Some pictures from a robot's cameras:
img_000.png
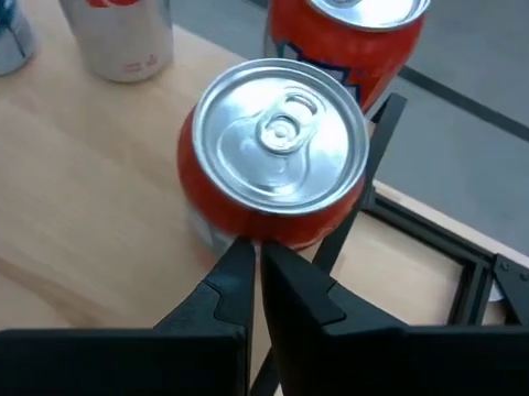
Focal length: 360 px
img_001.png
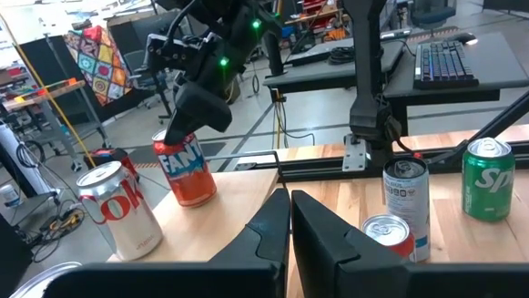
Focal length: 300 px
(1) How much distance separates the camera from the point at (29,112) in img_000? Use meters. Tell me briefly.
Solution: 0.226 metres or so.
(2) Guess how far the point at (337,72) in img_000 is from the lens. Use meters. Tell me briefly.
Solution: Close to 0.144 metres.
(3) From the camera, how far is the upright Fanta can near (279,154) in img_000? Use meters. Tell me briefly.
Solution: I'd estimate 0.106 metres.
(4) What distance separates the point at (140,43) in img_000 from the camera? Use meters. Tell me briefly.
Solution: 0.214 metres, roughly.
